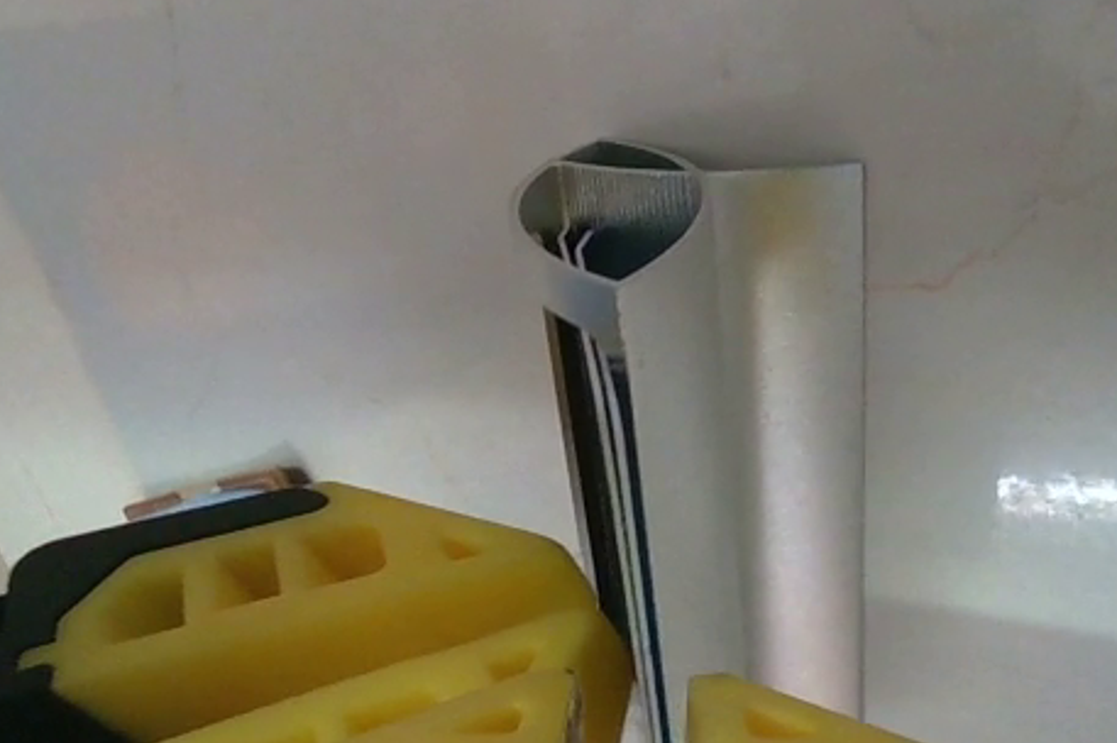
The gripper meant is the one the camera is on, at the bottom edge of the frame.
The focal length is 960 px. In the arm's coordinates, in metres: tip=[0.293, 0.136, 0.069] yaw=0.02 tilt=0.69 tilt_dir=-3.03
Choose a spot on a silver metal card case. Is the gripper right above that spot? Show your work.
Silver metal card case: pixel (785, 421)
Going straight down, the gripper lands at: (897, 458)
Gap right in the image ≈ -0.014 m
Gap up in the image ≈ 0.003 m
Image right, in the arm's axes = (cos(yaw), sin(yaw)) = (cos(0.02), sin(0.02)) = (1.000, 0.020)
Image up, in the arm's axes = (-sin(yaw), cos(yaw)) = (-0.020, 1.000)
Move = gap right × image right + gap up × image up = -0.014 × (1.000, 0.020) + 0.003 × (-0.020, 1.000) = (-0.014, 0.003) m
New position = tip + move = (0.293, 0.136) + (-0.014, 0.003) = (0.279, 0.139) m
Distance to move = √((-0.014)² + 0.003²) = 0.014 m
Lined up (within 0.02 m)? 0.014 < 0.02, so yes
